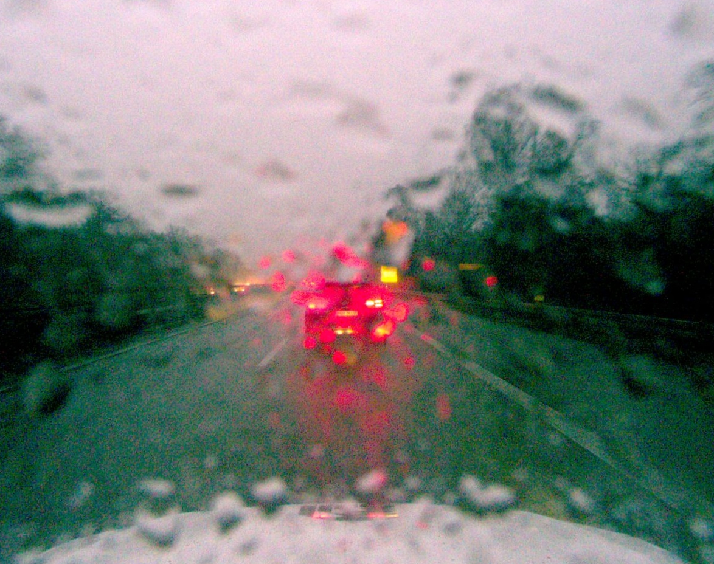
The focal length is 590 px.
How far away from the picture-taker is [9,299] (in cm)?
1288

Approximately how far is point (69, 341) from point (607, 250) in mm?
22499

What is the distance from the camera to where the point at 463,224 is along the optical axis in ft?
114

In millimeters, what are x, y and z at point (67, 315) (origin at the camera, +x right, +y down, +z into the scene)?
(-7503, 860, 15027)

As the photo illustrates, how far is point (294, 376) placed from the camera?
1173 cm

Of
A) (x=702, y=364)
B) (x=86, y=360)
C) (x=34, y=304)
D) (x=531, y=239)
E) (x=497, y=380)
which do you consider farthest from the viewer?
(x=531, y=239)

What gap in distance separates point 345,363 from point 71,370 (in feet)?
17.0

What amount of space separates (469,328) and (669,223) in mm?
16281

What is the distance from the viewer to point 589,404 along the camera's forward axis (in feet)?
23.7

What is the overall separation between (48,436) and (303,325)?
21.0ft

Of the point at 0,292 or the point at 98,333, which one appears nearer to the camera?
the point at 0,292

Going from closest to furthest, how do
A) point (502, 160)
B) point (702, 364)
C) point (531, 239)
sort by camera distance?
point (702, 364) → point (502, 160) → point (531, 239)

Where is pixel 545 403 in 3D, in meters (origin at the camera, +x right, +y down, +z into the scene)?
(2.28, 1.45, 7.23)

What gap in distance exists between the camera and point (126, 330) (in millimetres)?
16416

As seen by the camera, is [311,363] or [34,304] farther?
[34,304]

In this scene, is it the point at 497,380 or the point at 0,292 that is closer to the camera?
the point at 497,380

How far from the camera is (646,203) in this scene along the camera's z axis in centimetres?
6128

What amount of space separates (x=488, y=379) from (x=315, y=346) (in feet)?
13.0

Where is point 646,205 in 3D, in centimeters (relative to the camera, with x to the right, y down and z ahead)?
(2943, -769, 6106)

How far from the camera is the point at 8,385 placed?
349 inches

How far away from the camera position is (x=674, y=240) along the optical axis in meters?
19.4

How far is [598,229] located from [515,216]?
2195 centimetres

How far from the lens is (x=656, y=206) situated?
6072 cm
